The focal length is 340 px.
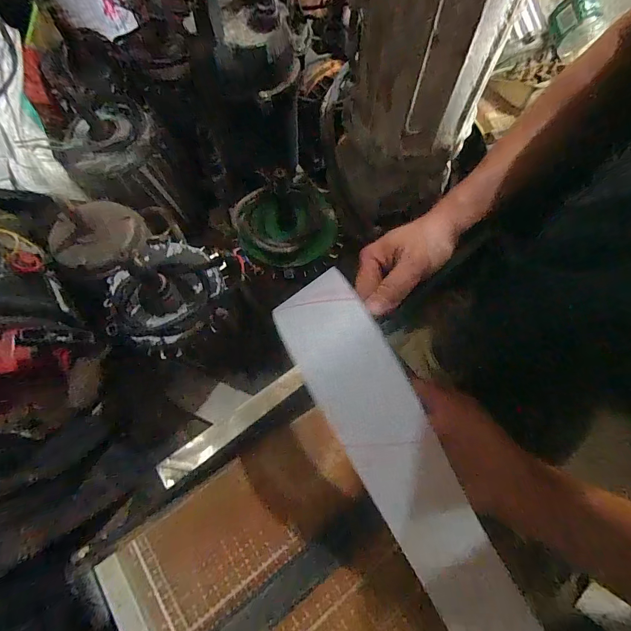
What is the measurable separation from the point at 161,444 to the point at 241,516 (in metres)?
0.258

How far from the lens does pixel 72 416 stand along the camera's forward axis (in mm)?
486

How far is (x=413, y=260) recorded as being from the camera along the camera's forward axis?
0.287 metres

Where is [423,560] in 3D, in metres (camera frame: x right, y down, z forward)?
(0.080, 0.180, 0.256)

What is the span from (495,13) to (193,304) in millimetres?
420

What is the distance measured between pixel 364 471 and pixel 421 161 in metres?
0.396

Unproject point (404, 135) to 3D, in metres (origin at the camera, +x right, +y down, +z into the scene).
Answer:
(0.112, -0.225, 0.412)

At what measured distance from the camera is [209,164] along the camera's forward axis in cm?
57.4

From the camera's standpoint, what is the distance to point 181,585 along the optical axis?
0.294 metres

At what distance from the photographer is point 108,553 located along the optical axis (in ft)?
0.977

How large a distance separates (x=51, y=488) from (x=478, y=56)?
2.251 feet

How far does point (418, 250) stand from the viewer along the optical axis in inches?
11.48

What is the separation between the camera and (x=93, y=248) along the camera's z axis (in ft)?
1.475

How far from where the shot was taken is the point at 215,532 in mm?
305

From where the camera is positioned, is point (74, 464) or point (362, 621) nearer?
point (362, 621)

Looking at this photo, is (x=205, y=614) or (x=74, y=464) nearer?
(x=205, y=614)

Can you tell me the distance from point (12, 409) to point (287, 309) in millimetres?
433

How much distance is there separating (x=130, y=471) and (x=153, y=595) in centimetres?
22.1

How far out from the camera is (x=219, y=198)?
621 millimetres

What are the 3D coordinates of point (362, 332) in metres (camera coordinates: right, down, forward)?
(0.033, 0.012, 0.241)

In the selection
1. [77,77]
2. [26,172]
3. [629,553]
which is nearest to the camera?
[629,553]

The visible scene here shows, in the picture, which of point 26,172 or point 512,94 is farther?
point 512,94

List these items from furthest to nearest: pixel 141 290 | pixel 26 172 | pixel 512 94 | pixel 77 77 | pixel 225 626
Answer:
pixel 77 77
pixel 512 94
pixel 26 172
pixel 141 290
pixel 225 626
